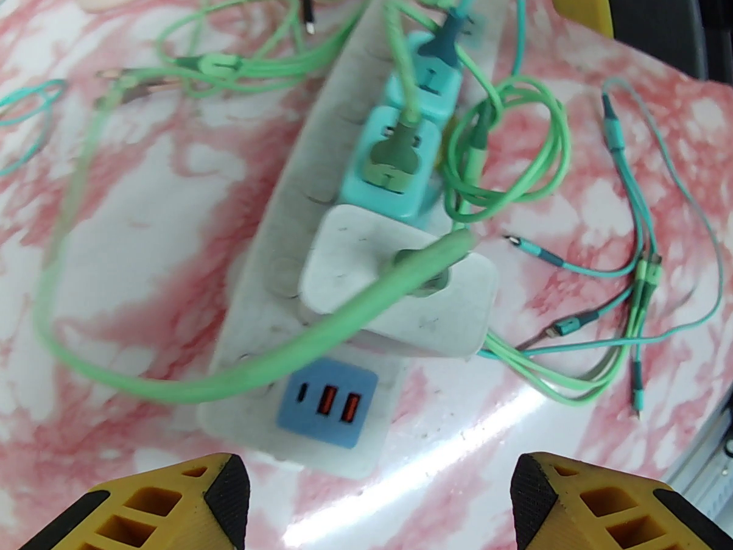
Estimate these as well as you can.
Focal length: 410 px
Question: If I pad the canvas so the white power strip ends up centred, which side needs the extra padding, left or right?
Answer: left

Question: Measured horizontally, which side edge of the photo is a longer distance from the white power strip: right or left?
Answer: right

